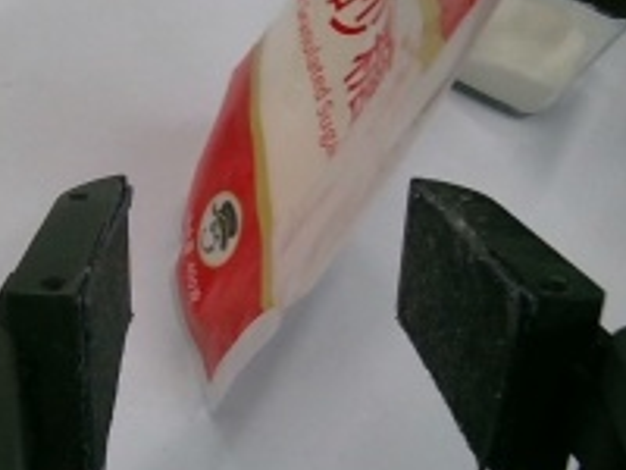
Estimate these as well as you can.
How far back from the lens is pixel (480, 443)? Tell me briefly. That's 8.8cm.
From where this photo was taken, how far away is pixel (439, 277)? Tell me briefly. Looks like 10.1cm.
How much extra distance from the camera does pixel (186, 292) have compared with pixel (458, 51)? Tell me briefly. Approximately 10.0cm.
